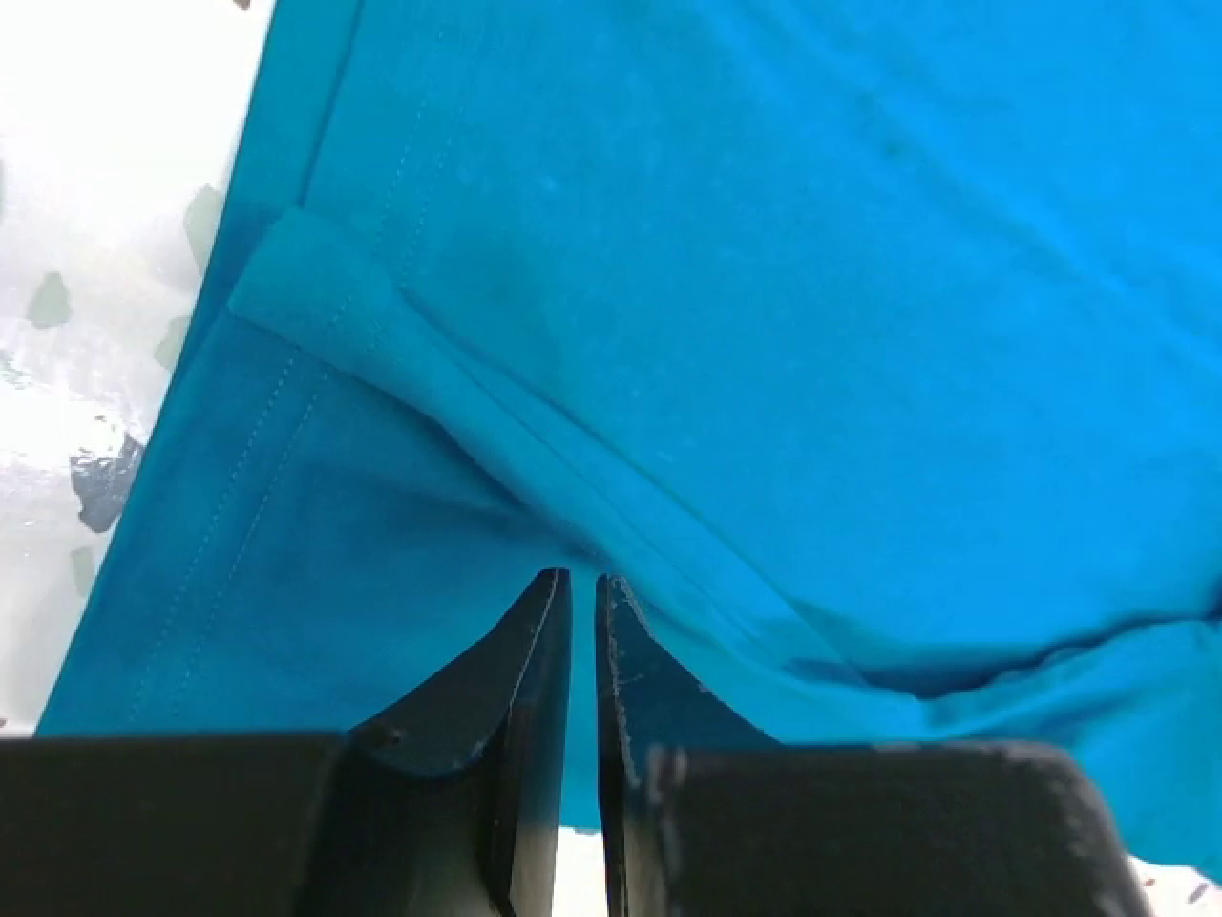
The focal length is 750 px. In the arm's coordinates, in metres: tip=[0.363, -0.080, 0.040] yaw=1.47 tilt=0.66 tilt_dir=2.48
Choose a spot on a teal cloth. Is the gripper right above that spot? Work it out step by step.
Teal cloth: pixel (804, 316)
Spot straight below the gripper: (543, 541)
Offset right in the picture ≈ 0.069 m
Offset up in the picture ≈ 0.048 m
Picture right, in the arm's axes = (cos(yaw), sin(yaw)) = (cos(1.47), sin(1.47)) = (0.101, 0.995)
Picture up, in the arm's axes = (-sin(yaw), cos(yaw)) = (-0.995, 0.101)
Move = offset right × picture right + offset up × picture up = 0.069 × (0.101, 0.995) + 0.048 × (-0.995, 0.101) = (-0.041, 0.074) m
Goal = tip + move = (0.363, -0.080) + (-0.041, 0.074) = (0.322, -0.006) m
Length of the move = √((-0.041)² + 0.074²) = 0.085 m
Lined up (within 0.02 m)? 0.085 ≥ 0.02, so no
